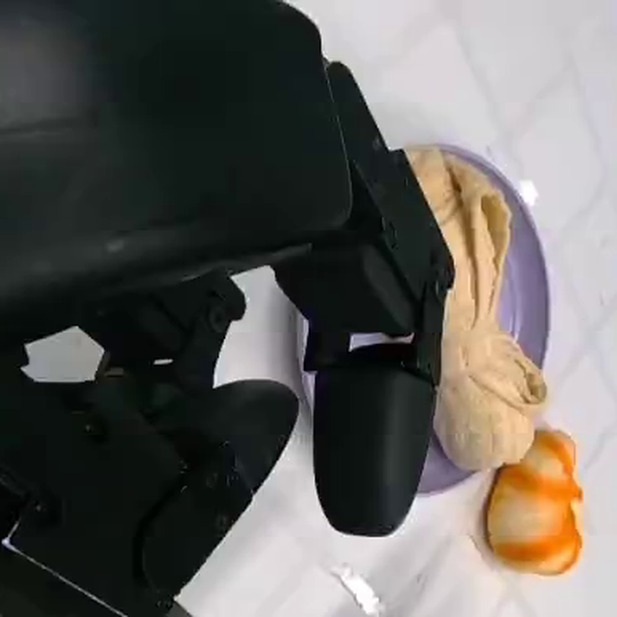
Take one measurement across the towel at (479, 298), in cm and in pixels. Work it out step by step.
True size ≈ 17.7 cm
Endpoints: (466, 162), (496, 467)
Size in pixels = √((496 - 466)² + (467 - 162)²) = 306 px
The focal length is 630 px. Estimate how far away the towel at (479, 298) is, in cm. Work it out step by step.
Distance = focal length · true size / size in pixels = 630 · 17.7 / 306 = 36.4 cm
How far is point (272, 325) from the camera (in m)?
0.32
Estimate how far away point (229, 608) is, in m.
0.32
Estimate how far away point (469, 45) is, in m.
0.38
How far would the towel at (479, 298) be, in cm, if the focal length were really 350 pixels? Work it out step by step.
Distance = focal length · true size / size in pixels = 350 · 17.7 / 306 = 20.2 cm
